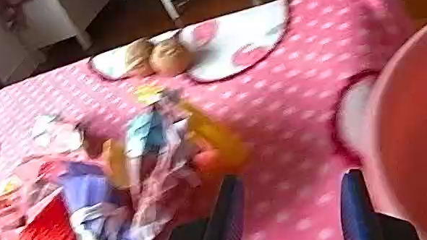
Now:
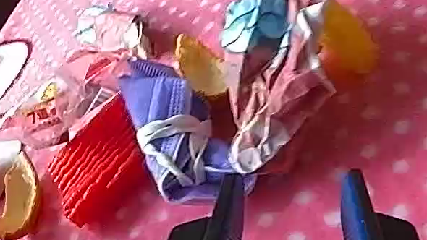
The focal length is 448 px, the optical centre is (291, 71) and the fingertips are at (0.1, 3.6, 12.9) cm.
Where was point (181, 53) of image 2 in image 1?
[108, 155]
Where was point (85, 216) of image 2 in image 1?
out of view
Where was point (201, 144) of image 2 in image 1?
[118, 223]
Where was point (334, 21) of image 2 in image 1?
[205, 129]
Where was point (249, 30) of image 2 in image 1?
[143, 139]
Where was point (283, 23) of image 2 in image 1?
[164, 134]
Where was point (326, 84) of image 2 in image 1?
[189, 178]
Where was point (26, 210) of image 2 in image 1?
out of view
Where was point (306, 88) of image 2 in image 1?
[175, 182]
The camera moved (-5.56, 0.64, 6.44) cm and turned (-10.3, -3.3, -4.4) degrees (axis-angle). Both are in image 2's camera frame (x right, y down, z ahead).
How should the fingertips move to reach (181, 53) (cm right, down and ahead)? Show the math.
Match in image 1: (108, 155)
Lens distortion: too large to triangulate
Estimated depth ~ 25.9 cm
Right of the camera = (x - centre x) * depth / focal length = (181 - 291) * 25.9 / 448 = -6.4 cm
Down from the camera = (y - centre y) * depth / focal length = (53 - 71) * 25.9 / 448 = -1.0 cm
From the fingertips = (right, down, depth) - fingertips = (-6.4, -1.0, 25.9) - (0.1, 3.6, 12.9) = (-6.5, -4.6, 13.0) cm
Between the fingers? no
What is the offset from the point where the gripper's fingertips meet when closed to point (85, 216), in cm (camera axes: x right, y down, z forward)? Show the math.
Match in image 1: out of view, so can't triangulate
Estimated depth ~ 20.5 cm
Right of the camera ~ -10.7 cm
Down from the camera ~ 7.5 cm
From the fingertips = (right, down, depth) - fingertips = (-10.7, 7.5, 20.5) - (0.1, 3.6, 12.9) = (-10.8, 3.9, 7.6) cm
Between the fingers? no
